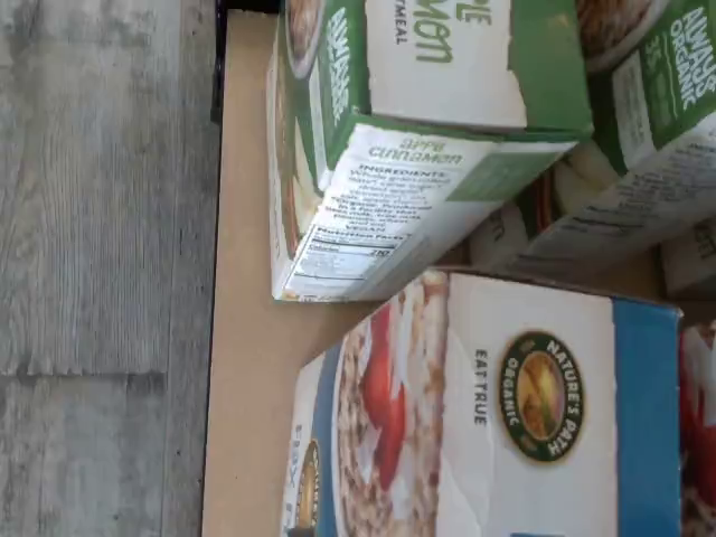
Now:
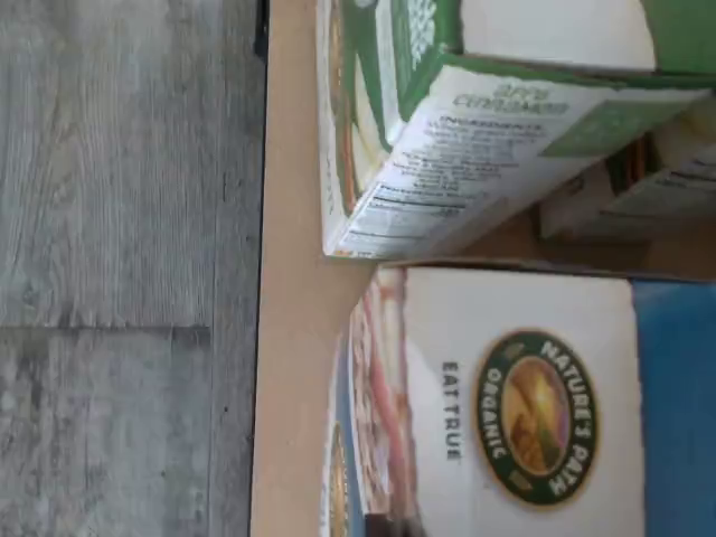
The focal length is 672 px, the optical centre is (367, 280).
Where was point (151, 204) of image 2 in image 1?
[110, 257]
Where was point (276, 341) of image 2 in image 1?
[228, 381]
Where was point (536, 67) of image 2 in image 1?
[430, 125]
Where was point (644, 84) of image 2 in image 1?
[520, 138]
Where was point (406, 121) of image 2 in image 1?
[332, 170]
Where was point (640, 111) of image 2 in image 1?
[521, 161]
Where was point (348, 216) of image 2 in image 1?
[292, 259]
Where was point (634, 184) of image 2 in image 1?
[544, 229]
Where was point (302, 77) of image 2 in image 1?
[253, 140]
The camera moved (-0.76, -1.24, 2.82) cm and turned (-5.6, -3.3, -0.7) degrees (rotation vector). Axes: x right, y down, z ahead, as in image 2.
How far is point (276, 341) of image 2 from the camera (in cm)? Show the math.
Match in image 1: (228, 381)
Lens distortion: small
With the camera's turn undone = (228, 381) rotated by (5.6, 3.3, 0.7) degrees = (268, 312)
Disparity in y = 312 - 341 = -29 px
Pixels from centre = 312 - 280 = 32 px
Depth = (focal length * move down - pixels from centre * move ahead) / disparity = (672 * (-1.24) - 32 * 2.82) / (-29) = (-833.28 - 90.24) / (-29) = -923.52 / (-29) = 31.8 cm
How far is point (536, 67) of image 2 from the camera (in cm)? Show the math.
Match in image 1: (430, 125)
Lens distortion: small
With the camera's turn undone = (430, 125) rotated by (5.6, 3.3, 0.7) degrees = (474, 54)
Disparity in x = 474 - 536 = -62 px
Pixels from centre = 474 - 367 = 107 px
Depth = (focal length * move right - pixels from centre * move ahead) / disparity = (672 * (-0.76) - 107 * 2.82) / (-62) = (-510.72 - 301.74) / (-62) = -812.46 / (-62) = 13.1 cm
